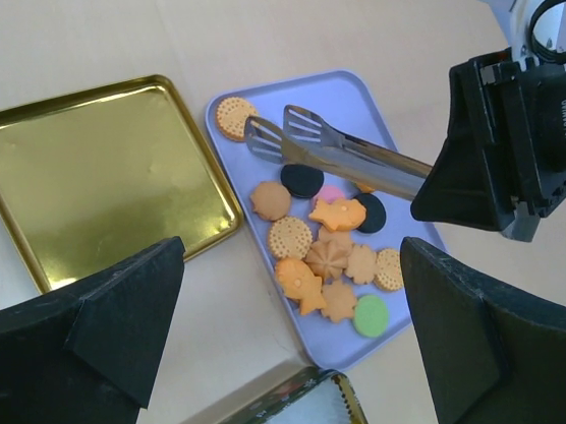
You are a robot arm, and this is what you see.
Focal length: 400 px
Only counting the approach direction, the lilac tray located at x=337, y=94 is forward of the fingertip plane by 0.332 meters.
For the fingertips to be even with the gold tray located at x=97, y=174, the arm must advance 0.156 meters.
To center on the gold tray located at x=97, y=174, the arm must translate left.
